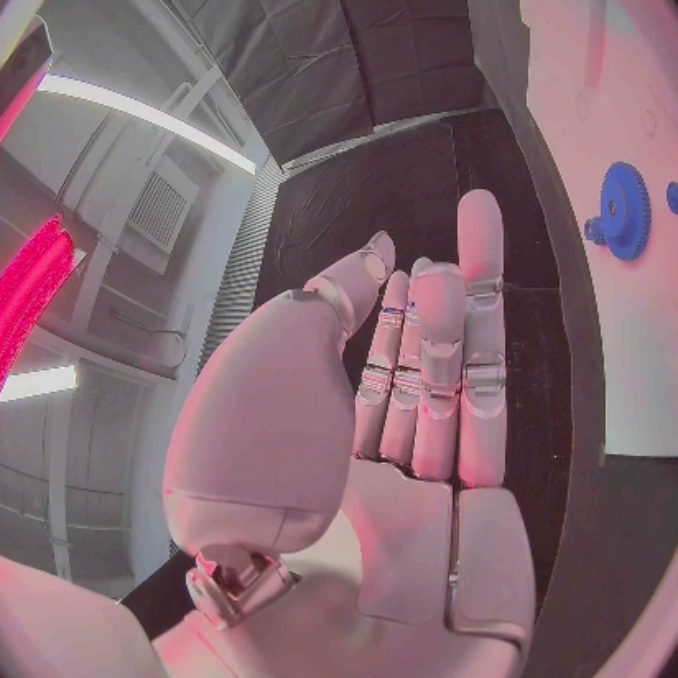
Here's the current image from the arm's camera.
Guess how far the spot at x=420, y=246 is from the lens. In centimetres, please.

roughly 69 cm

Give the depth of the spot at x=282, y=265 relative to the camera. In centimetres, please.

roughly 98 cm

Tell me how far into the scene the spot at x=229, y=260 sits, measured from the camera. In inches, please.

roughly 48 in

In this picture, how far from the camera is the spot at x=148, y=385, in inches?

roughly 46 in

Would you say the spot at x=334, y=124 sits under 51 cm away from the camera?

no

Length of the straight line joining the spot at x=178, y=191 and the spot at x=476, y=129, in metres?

roughly 1.85 m

